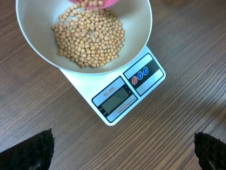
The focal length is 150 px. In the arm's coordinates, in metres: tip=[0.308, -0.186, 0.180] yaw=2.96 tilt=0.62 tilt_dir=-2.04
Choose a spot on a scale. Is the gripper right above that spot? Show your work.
Scale: pixel (117, 102)
Going straight down, the gripper lands at: (107, 118)
Offset right in the picture ≈ 0.017 m
Offset up in the picture ≈ 0.029 m
Picture right, in the arm's axes = (cos(yaw), sin(yaw)) = (cos(2.96), sin(2.96)) = (-0.984, 0.181)
Picture up, in the arm's axes = (-sin(yaw), cos(yaw)) = (-0.181, -0.984)
Move = offset right × picture right + offset up × picture up = 0.017 × (-0.984, 0.181) + 0.029 × (-0.181, -0.984) = (-0.022, -0.025) m
New position = tip + move = (0.308, -0.186) + (-0.022, -0.025) = (0.286, -0.211) m
Distance to move = √((-0.022)² + (-0.025)²) = 0.033 m
Lined up (within 0.02 m)? 0.033 ≥ 0.02, so no
